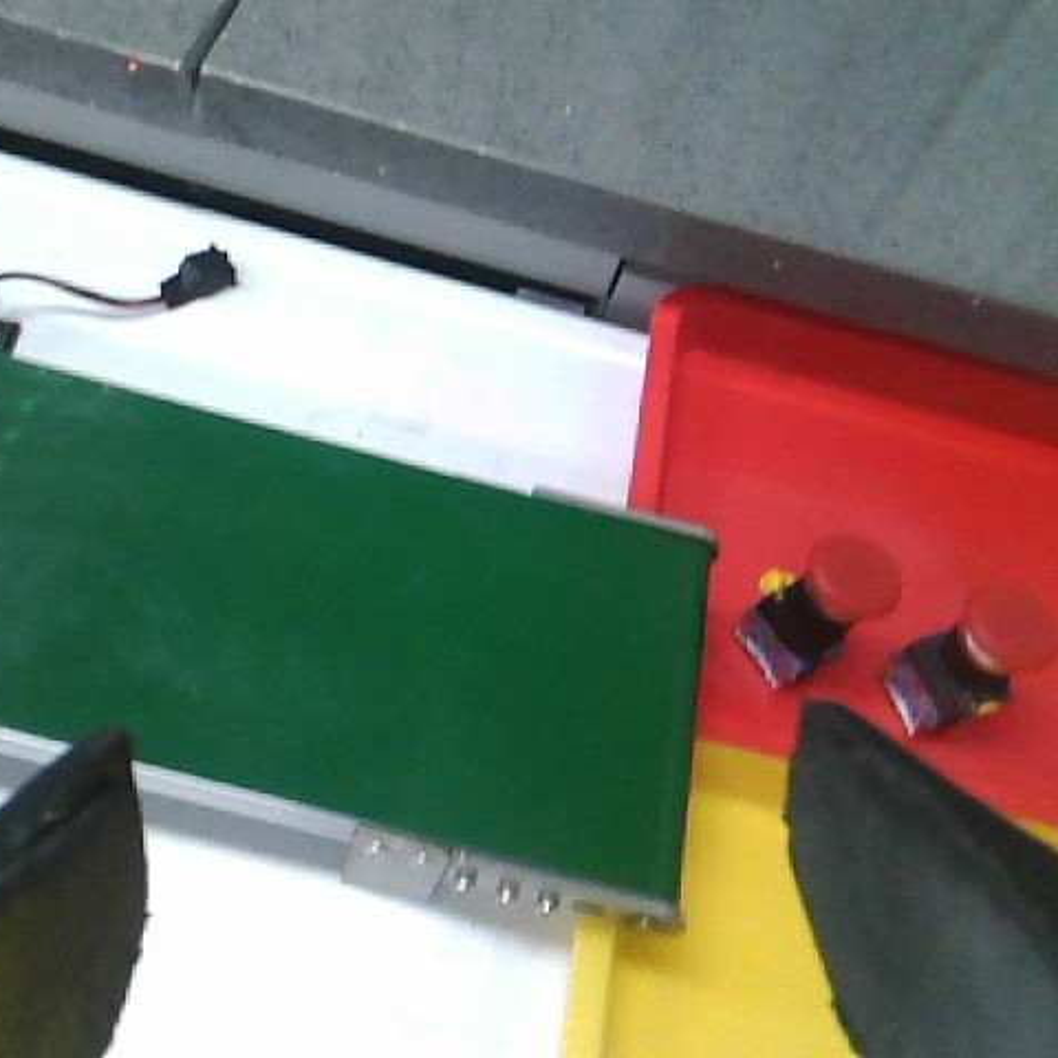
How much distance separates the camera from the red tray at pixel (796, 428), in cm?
About 56.9 centimeters.
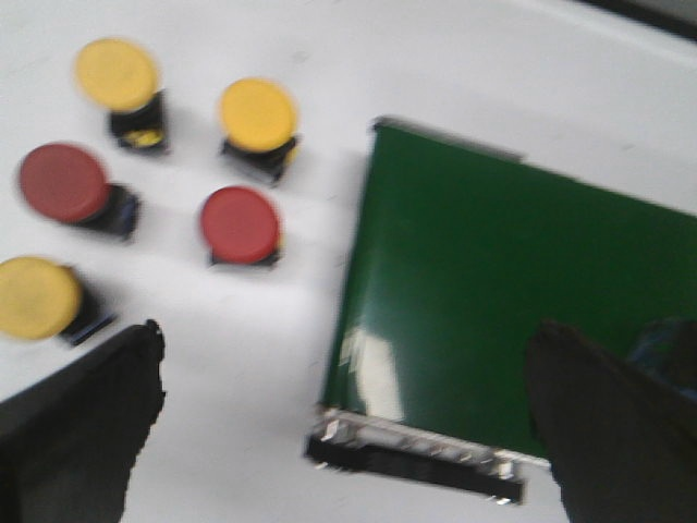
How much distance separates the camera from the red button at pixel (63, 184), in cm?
About 23.9 centimeters.
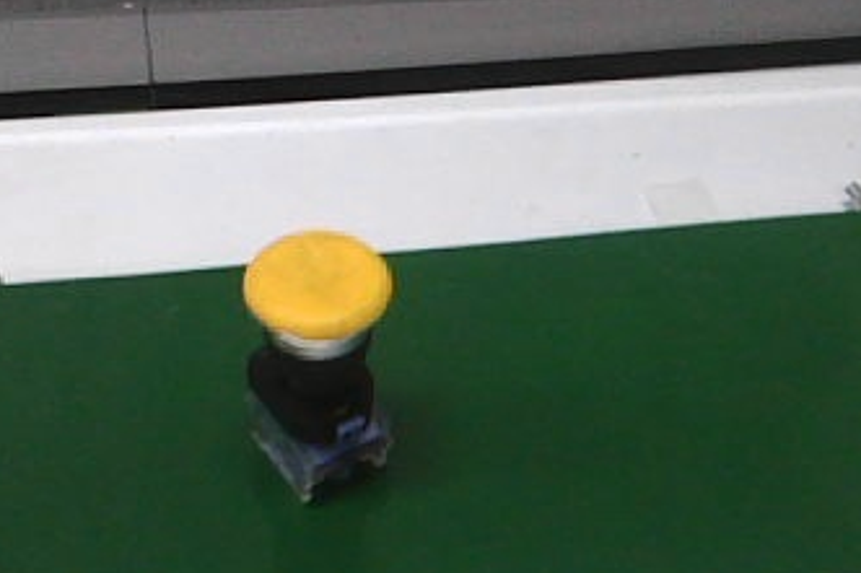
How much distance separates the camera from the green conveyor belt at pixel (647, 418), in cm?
About 39.3 centimeters.
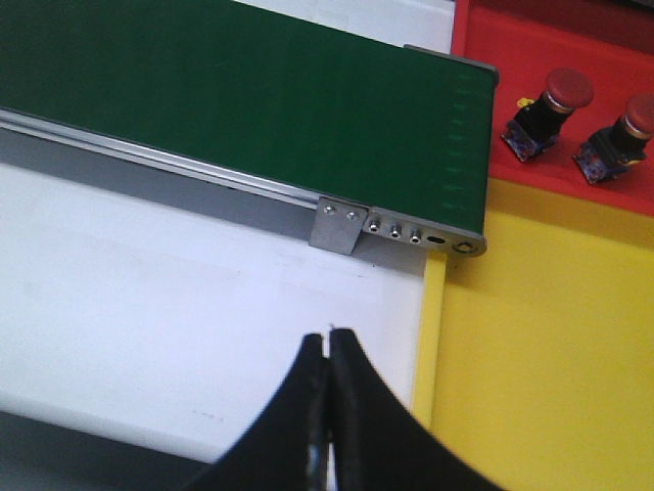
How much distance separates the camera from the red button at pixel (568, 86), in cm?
About 38.7 centimeters.
